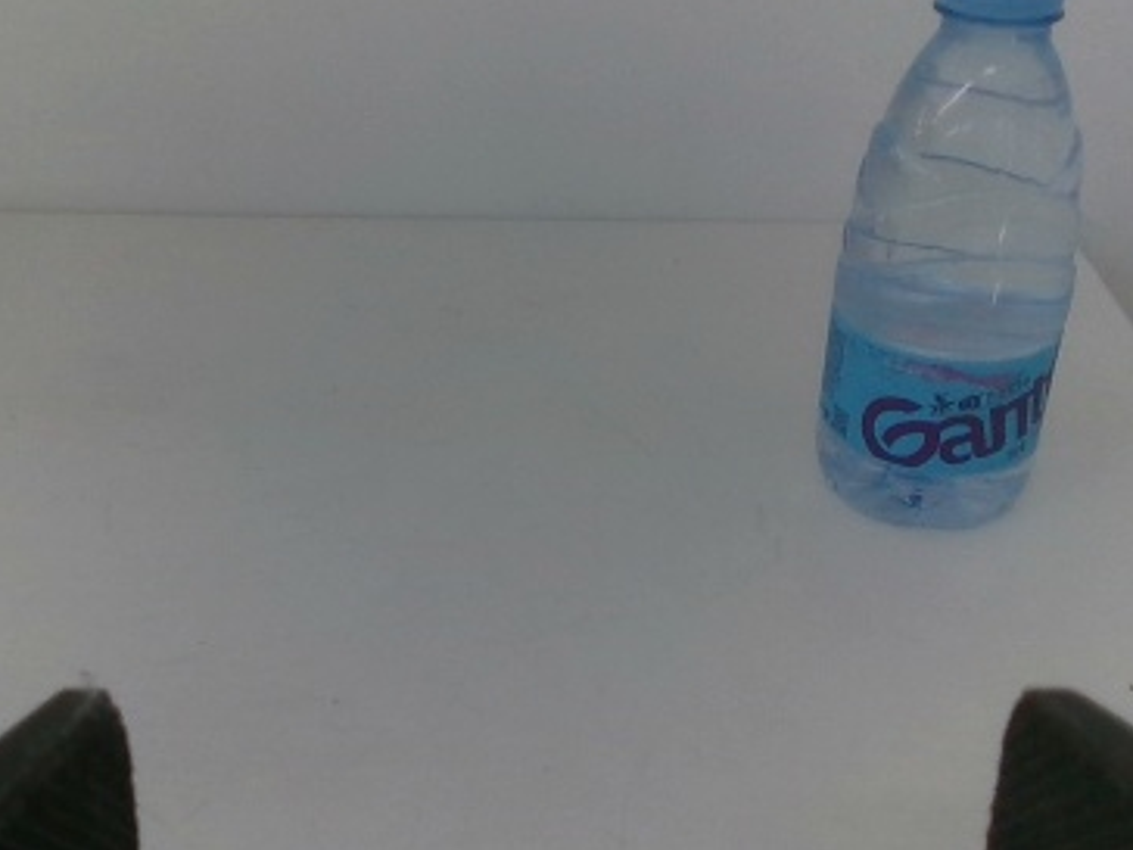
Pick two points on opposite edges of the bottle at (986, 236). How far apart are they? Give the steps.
Actual size ≈ 6.0 cm
Edges: (855, 208), (1071, 255)
Size in the image = √((1071 − 855)² + (255 − 208)²) = 221 px
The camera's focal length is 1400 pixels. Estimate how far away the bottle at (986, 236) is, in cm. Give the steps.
Depth = focal length × actual size / size in the image = 1400 × 6.0 / 221 = 38.0 cm
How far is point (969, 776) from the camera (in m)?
0.344
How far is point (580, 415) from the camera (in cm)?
49.1
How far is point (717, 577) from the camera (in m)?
0.411
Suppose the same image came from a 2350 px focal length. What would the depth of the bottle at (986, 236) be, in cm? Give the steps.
Depth = focal length × actual size / size in the image = 2350 × 6.0 / 221 = 63.8 cm
